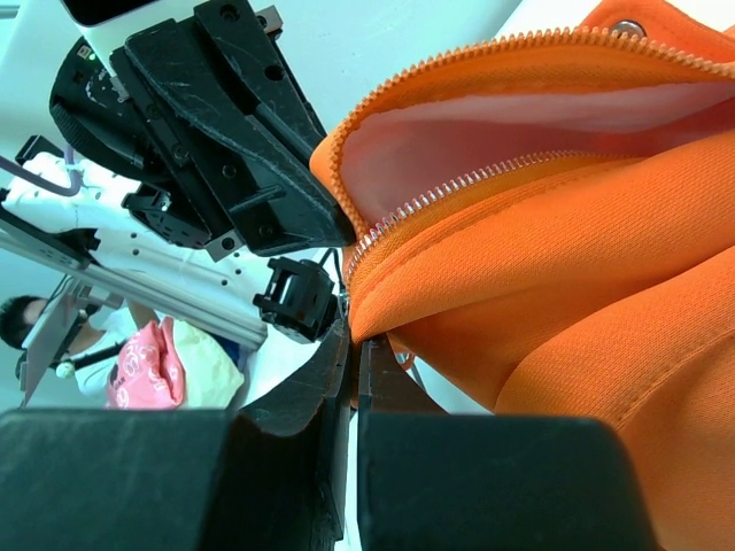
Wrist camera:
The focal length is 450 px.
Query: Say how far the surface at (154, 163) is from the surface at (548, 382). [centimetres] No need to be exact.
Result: 25 centimeters.
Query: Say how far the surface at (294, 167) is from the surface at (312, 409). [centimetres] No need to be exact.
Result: 10 centimeters.
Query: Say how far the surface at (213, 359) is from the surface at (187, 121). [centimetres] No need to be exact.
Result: 68 centimeters.
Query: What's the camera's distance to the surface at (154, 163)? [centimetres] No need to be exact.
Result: 27 centimeters.
